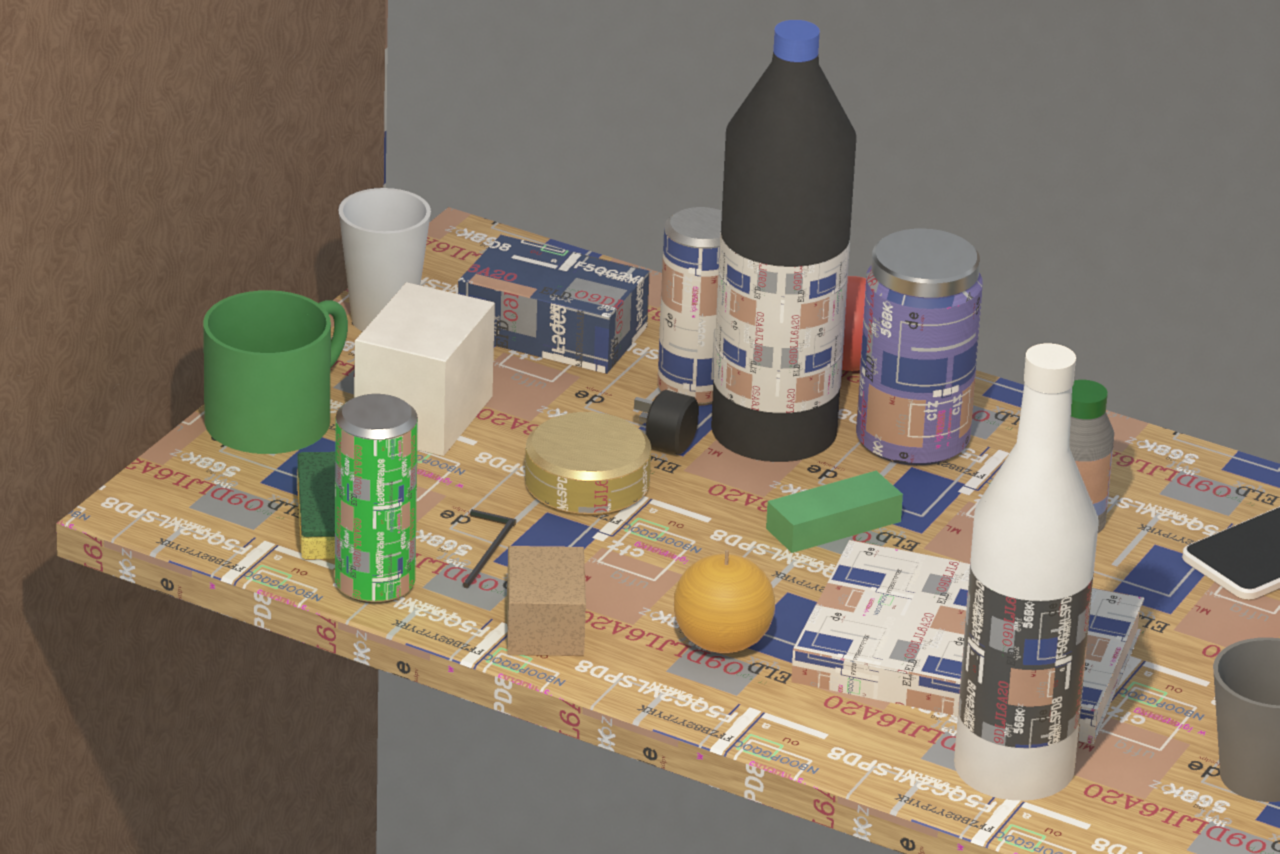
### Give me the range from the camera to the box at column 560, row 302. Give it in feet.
I'd estimate 12.0 ft.

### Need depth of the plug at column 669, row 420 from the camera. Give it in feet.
About 11.7 ft from the camera.

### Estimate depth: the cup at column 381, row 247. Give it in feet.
The camera is 12.0 ft from the cup at column 381, row 247.

